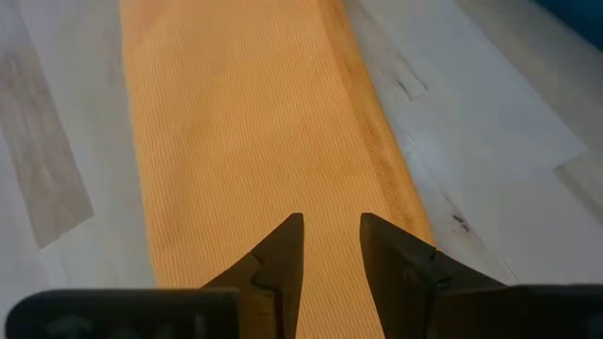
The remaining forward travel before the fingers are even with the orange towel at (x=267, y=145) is 0.08 meters.
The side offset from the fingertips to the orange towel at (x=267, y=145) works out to 0.03 meters left.
